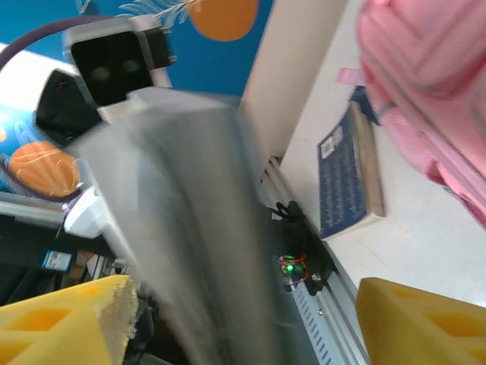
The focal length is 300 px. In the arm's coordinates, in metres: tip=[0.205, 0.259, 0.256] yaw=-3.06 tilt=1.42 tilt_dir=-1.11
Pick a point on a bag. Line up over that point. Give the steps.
Bag: at (424, 47)
Where the gripper would land: right of the image
Gap right in the image ≈ 0.033 m (measured in the arm's xy plane; from this camera angle, the point appears left of the landing spot)
Gap up in the image ≈ 0.213 m
Image right, in the arm's axes = (cos(yaw), sin(yaw)) = (cos(-3.06), sin(-3.06)) = (-0.997, -0.082)
Image up, in the arm's axes = (-sin(yaw), cos(yaw)) = (0.082, -0.997)
Move = gap right × image right + gap up × image up = 0.033 × (-0.997, -0.082) + 0.213 × (0.082, -0.997) = (-0.015, -0.215) m
Goal = tip + move = (0.205, 0.259) + (-0.015, -0.215) = (0.190, 0.044) m
Length of the move = √((-0.015)² + (-0.215)²) = 0.216 m
Lined up before the move (within 0.02 m)? 0.216 ≥ 0.02, so no
